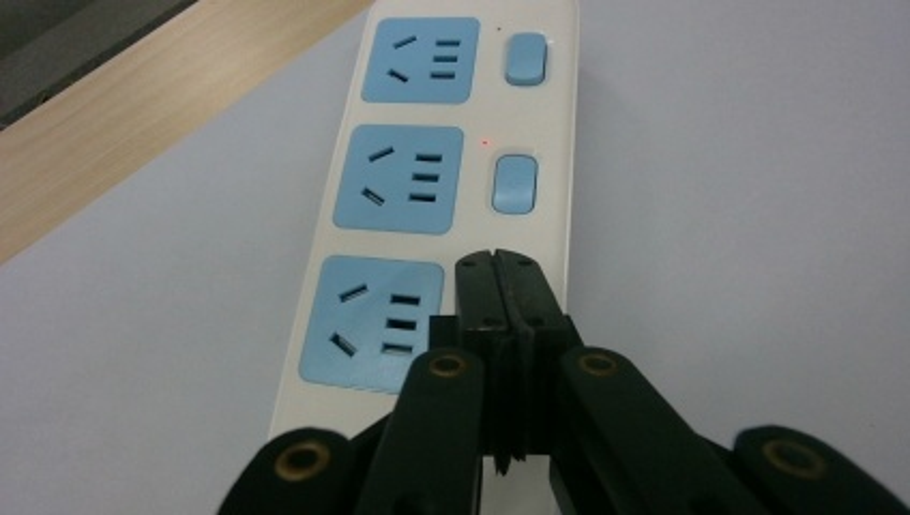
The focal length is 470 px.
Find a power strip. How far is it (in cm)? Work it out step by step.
Pixel: (449, 183)
Endpoints: (325, 195), (568, 251)
Size in the image = √((568 − 325)² + (251 − 195)²) = 249 px
Physical size ≈ 7.0 cm
Distance from the camera = focal length × physical size ÷ size in the image = 470 × 7.0 ÷ 249 = 13.2 cm
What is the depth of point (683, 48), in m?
0.180
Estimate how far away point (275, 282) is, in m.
0.162
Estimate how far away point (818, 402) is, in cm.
13.2
